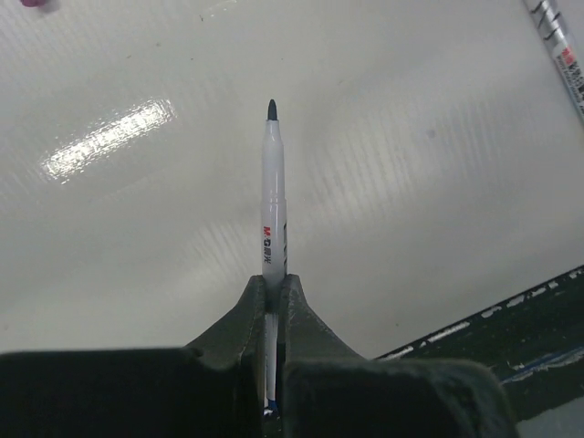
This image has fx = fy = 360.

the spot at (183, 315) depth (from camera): 19.9 cm
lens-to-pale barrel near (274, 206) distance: 12.6 cm
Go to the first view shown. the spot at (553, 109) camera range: 18.6 cm
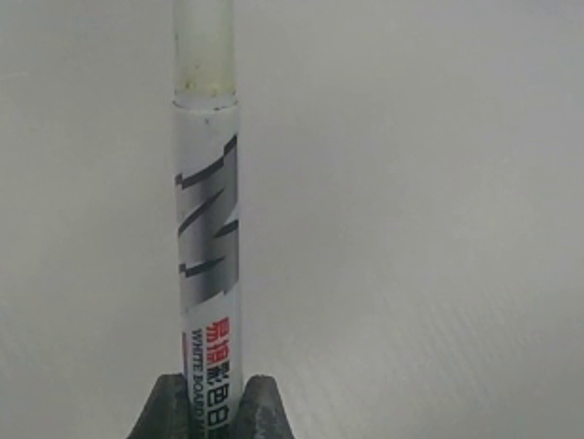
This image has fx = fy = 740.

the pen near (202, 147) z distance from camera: 10.4 cm
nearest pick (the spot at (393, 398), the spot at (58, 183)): the spot at (58, 183)
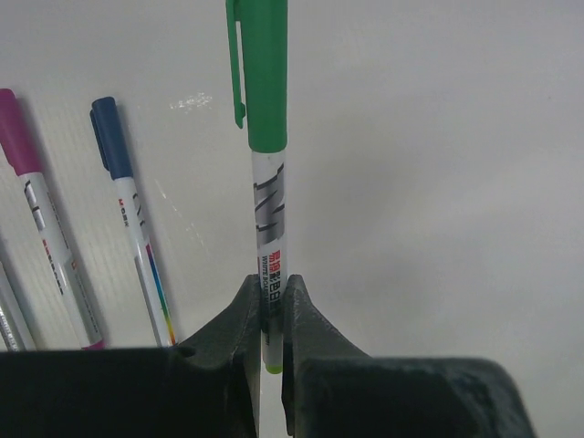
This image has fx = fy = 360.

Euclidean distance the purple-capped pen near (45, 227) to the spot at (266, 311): 12.8 cm
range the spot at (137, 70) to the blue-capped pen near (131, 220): 8.1 cm
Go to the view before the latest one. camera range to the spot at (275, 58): 25.3 cm
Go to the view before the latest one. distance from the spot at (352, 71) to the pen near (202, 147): 17.1 cm
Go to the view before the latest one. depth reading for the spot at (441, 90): 28.3 cm
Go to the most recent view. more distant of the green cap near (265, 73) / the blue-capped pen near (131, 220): the blue-capped pen
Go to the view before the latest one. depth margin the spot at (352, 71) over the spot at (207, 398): 14.5 cm
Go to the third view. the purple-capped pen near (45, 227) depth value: 17.6 cm
